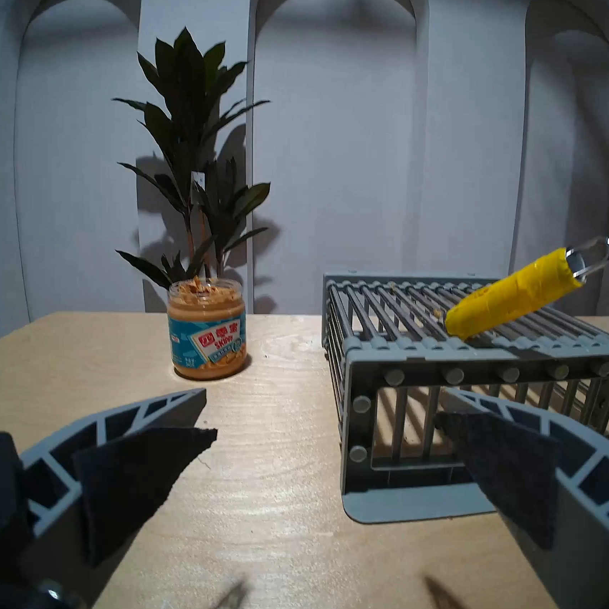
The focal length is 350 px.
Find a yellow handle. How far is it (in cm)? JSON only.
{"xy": [545, 279], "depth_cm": 16.4}
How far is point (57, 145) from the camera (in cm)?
154.3
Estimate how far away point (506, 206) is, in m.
1.636
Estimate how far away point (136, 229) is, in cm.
167.2
